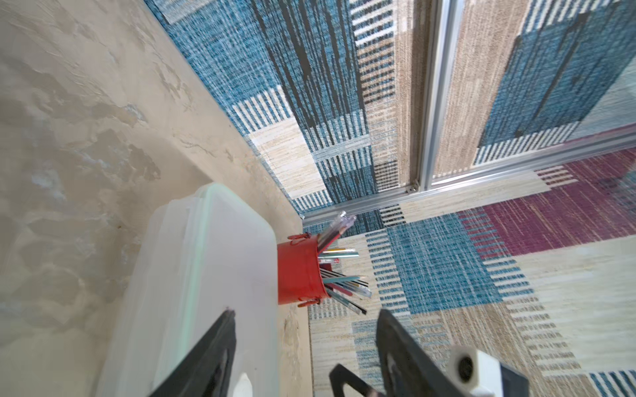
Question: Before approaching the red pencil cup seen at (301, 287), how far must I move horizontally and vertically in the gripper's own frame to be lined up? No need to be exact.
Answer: left 1 cm, down 17 cm

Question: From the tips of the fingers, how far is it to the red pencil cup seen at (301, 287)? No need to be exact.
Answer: ~24 cm

